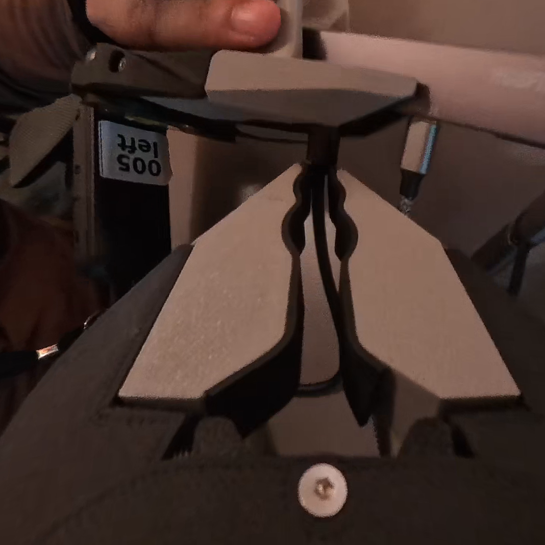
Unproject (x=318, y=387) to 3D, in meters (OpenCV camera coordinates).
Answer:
(0.022, 0.051, 0.197)

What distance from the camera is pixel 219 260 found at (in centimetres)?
9.4

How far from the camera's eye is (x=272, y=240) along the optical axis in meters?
0.10

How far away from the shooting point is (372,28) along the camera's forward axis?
0.20m

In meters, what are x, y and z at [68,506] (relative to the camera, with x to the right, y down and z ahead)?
(-0.025, 0.028, 0.060)

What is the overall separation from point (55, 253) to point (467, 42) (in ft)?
1.23

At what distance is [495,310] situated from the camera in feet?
0.25

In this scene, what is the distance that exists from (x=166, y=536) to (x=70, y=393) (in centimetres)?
2.9

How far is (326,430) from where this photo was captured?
0.639 feet

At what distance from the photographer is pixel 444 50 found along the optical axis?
101mm

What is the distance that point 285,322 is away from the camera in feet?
0.26

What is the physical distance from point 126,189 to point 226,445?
0.578 ft

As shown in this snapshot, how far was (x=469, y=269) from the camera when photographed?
0.09 m

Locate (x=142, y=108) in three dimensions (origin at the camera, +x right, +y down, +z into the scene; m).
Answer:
(-0.054, -0.069, 0.171)

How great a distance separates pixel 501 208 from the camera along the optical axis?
0.519ft
